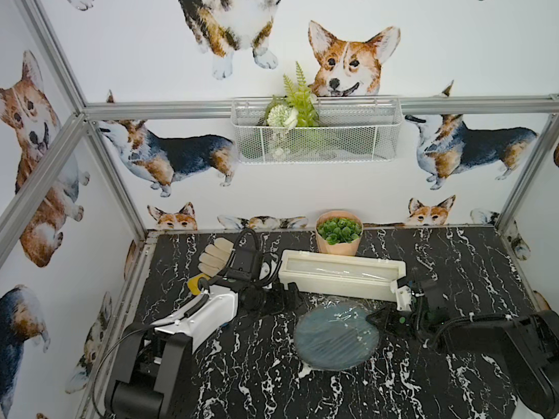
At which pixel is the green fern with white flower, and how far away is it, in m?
(296, 107), 0.835 m
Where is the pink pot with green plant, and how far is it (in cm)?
(339, 232), 103.4 cm
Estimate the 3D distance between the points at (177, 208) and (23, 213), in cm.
51.9
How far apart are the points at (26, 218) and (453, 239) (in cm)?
111.1
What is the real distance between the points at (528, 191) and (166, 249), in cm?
112.1
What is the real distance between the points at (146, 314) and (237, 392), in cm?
35.4
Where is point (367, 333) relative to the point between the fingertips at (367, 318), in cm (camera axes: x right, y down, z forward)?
-0.6, 3.3, -2.8
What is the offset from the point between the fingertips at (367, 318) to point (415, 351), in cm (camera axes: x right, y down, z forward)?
11.7, 8.0, -2.5
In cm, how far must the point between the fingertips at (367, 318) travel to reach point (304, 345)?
17.9
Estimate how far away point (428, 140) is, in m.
1.051
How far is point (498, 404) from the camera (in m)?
0.877
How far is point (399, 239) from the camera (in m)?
1.227
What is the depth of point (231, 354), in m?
0.963
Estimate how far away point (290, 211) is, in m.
1.237
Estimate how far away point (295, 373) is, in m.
0.931
